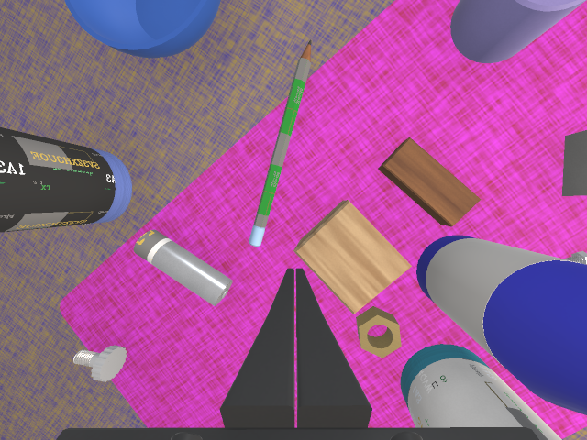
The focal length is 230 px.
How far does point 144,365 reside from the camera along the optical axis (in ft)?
0.636

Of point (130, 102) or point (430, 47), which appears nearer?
point (430, 47)

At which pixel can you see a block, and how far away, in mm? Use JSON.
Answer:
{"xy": [350, 256], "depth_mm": 126}

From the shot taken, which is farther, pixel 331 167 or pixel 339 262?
pixel 331 167

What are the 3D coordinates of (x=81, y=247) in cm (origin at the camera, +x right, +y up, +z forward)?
(-17.6, -2.3, 19.3)

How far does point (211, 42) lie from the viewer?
166mm

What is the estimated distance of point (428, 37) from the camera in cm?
14.8

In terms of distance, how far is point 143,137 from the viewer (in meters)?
0.179

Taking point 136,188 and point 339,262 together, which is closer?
point 339,262

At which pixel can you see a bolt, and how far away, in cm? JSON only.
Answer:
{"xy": [103, 362], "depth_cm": 17.4}

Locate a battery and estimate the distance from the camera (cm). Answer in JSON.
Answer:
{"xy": [182, 266], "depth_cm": 16.1}

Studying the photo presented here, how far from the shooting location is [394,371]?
0.168m

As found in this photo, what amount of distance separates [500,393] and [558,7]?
0.185 metres

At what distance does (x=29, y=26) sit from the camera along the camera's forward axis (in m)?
0.183

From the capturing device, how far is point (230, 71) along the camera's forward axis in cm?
16.6

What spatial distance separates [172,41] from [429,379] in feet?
0.826

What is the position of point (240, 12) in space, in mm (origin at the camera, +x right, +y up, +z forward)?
(-37, 144, 162)

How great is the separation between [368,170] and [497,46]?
93 mm

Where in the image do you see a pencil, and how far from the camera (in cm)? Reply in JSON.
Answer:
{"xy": [281, 147], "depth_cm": 15.7}

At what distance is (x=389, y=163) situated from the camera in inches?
5.60

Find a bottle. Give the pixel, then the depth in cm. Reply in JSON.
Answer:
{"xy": [515, 311], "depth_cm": 8.1}

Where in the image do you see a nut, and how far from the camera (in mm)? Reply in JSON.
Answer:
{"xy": [383, 340], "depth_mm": 161}

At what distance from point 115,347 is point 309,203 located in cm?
19.1
